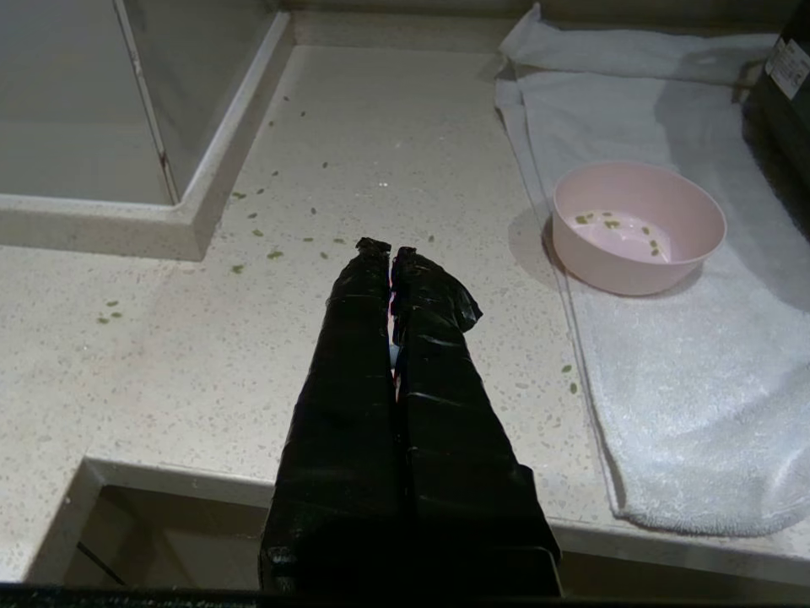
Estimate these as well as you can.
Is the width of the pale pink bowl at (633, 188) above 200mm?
No.
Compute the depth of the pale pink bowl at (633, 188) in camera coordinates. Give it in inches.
17.9in.
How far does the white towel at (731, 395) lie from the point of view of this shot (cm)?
35.2cm.
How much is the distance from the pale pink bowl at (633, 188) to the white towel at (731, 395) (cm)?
18.8cm.
